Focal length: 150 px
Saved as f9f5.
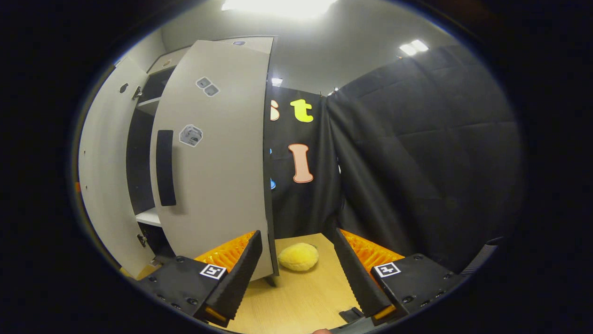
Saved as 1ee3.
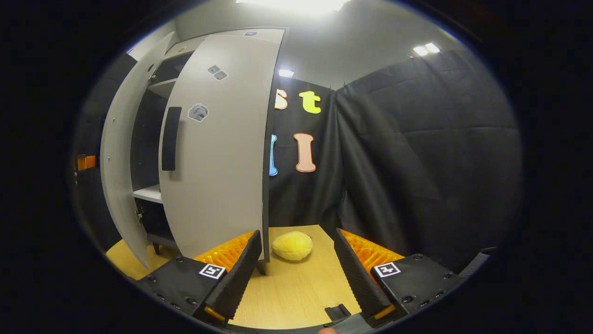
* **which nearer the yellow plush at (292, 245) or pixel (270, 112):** pixel (270, 112)
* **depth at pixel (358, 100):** 92.1 cm
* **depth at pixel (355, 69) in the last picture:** 116.2 cm
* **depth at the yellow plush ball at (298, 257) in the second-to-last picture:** 60.0 cm
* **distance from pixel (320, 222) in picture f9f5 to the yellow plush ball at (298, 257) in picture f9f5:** 53.7 cm
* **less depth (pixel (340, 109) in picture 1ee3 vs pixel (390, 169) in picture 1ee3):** pixel (390, 169) in picture 1ee3
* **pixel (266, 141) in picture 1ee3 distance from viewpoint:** 36.8 cm
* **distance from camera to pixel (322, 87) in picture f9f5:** 130.7 cm
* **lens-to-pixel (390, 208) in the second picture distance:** 68.5 cm
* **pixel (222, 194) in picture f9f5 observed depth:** 29.4 cm
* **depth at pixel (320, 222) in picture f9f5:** 110.4 cm
